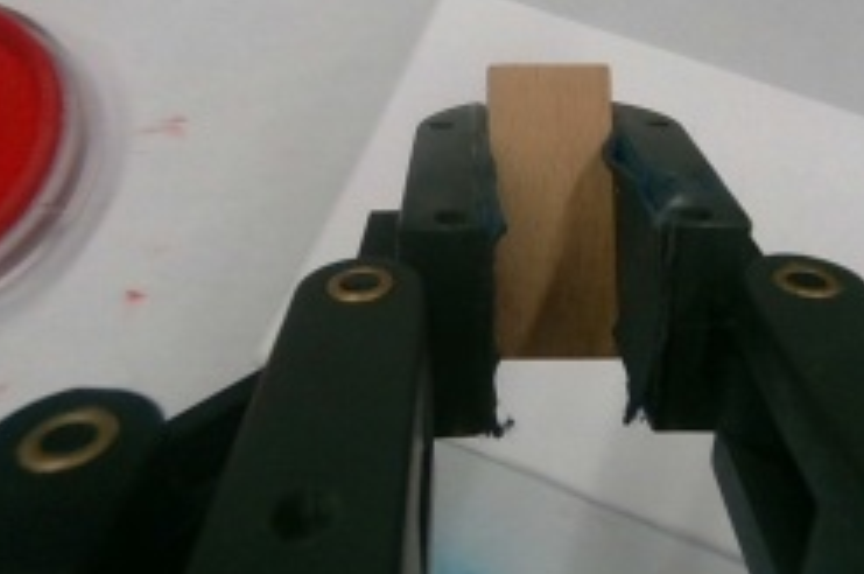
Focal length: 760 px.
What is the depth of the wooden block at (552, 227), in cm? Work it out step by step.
True size ≈ 3.8 cm
Opposite edges: (548, 63), (555, 350)
Size in the image = √((555 − 548)² + (350 − 63)²) = 287 px
Distance = focal length × true size ÷ size in the image = 760 × 3.8 ÷ 287 = 10.1 cm
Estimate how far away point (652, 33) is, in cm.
19.3
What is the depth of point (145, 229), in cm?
17.9
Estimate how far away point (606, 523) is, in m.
0.154
